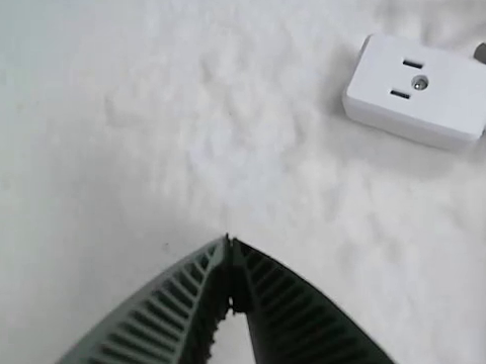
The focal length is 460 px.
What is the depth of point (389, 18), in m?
0.19
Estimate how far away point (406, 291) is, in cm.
16.0
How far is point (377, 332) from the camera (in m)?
0.16
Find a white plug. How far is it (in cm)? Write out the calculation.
Location: (433, 97)
Opposite edges: (417, 140), (445, 51)
Span in pixels = sqrt((445 - 417)^2 + (140 - 51)^2) = 93 px
Physical span: about 3.3 cm
Depth = focal length * physical span / span in pixels = 460 * 3.3 / 93 = 16.3 cm
